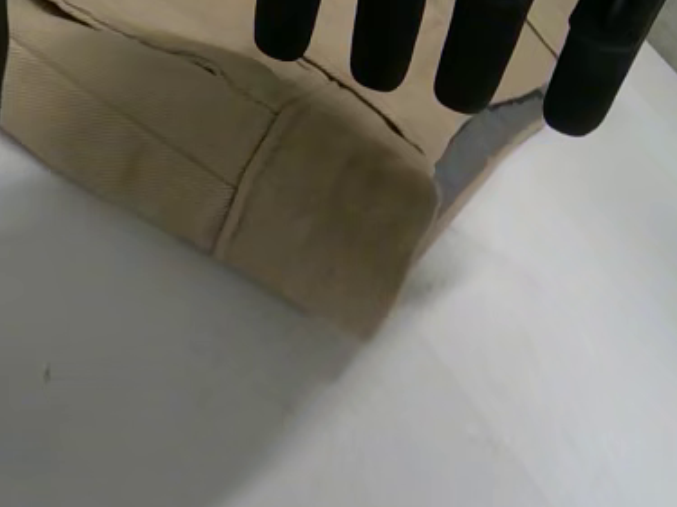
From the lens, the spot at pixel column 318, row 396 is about 161 mm away.
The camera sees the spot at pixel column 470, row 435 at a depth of 184 mm.
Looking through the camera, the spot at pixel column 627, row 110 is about 456 mm away.
